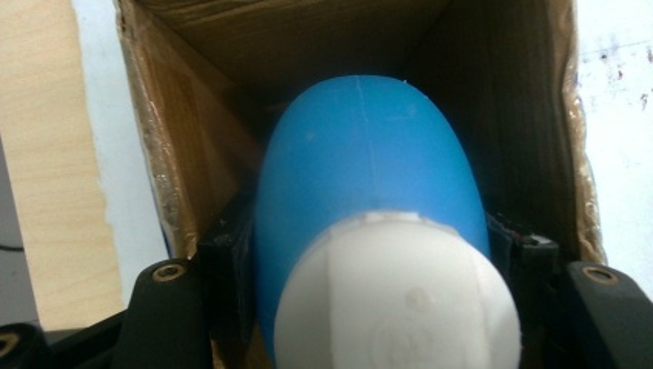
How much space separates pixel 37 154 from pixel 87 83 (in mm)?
71

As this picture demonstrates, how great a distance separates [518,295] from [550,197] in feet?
0.096

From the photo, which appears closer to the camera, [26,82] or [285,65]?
[285,65]

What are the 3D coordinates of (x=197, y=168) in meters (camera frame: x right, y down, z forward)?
(-0.036, -0.005, 0.094)

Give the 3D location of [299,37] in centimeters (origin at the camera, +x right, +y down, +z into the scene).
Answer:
(-1.0, -5.2, 11.7)

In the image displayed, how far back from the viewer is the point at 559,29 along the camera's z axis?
0.238 feet

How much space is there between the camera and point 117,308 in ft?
0.848

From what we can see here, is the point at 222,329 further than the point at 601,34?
No

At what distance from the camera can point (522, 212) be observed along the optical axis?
82 mm

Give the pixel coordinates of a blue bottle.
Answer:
(370, 168)

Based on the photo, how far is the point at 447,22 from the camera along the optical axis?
0.391 feet

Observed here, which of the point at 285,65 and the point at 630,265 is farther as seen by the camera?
the point at 630,265

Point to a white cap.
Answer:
(396, 300)

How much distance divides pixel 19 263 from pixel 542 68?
0.409m

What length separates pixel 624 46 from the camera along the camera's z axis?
0.232 metres

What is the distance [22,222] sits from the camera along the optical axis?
26.2 centimetres

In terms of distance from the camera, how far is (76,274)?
0.854ft

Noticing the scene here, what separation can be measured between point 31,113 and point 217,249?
0.286 m

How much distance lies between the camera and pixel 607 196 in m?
0.236
